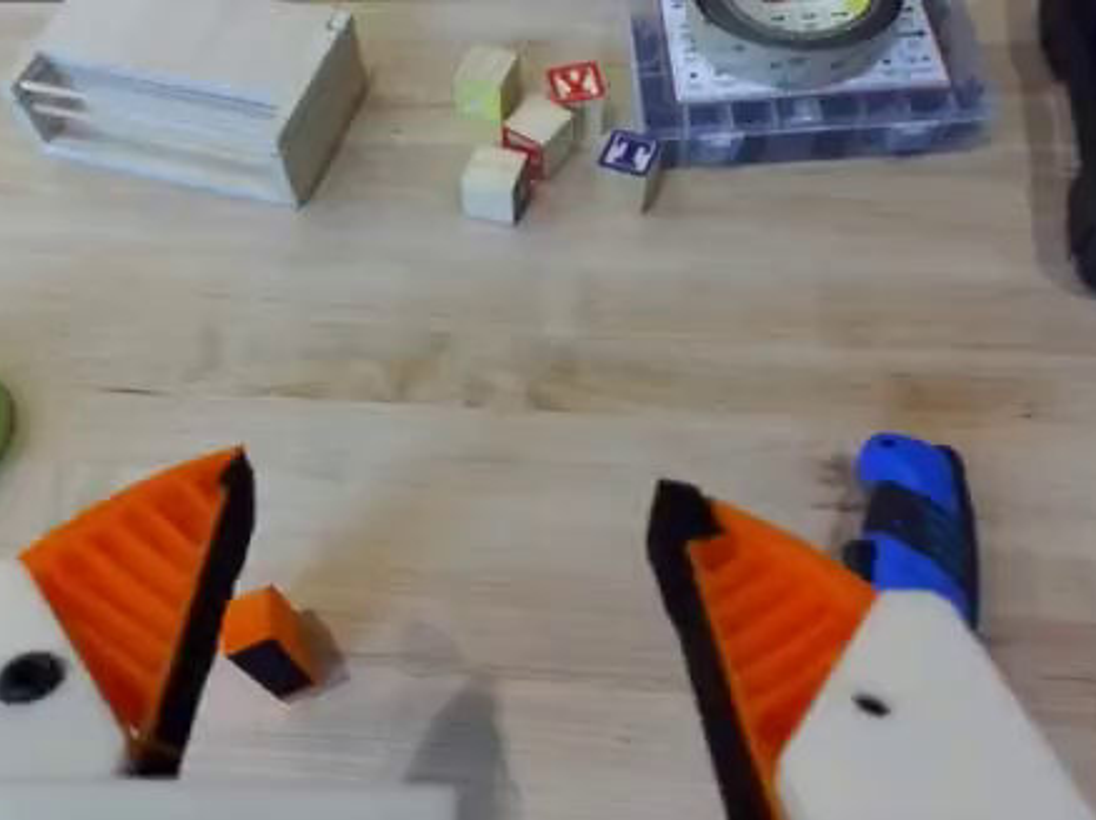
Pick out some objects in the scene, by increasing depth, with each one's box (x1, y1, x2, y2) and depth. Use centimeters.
- orange and black cube: [220, 585, 320, 700]; 33.8 cm
- blue and black tool: [843, 432, 981, 628]; 38.7 cm
- clear plastic organizer case: [631, 0, 993, 168]; 49.7 cm
- wooden letter block: [598, 130, 663, 212]; 49.9 cm
- wooden letter block: [460, 148, 533, 225]; 50.2 cm
- wooden letter block: [503, 98, 576, 178]; 51.6 cm
- wooden box: [8, 0, 365, 208]; 52.2 cm
- wooden letter block: [545, 60, 608, 140]; 52.9 cm
- wooden letter block: [453, 45, 520, 125]; 54.0 cm

